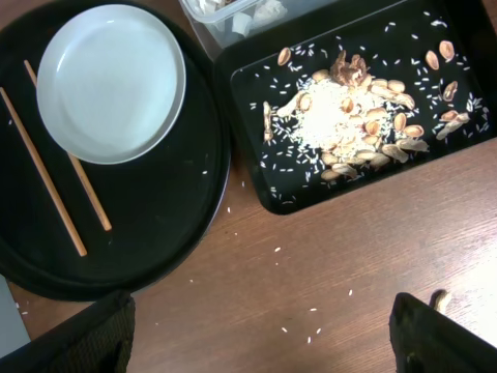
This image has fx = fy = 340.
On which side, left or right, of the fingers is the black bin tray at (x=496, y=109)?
right
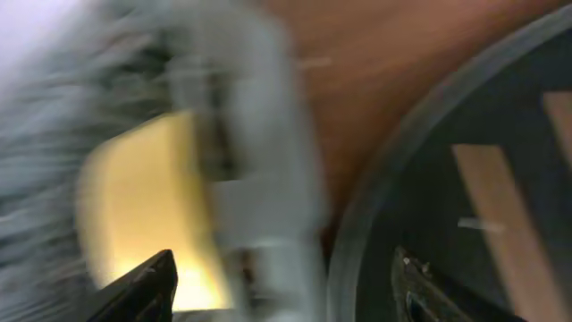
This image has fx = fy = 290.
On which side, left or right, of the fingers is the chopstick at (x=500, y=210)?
right
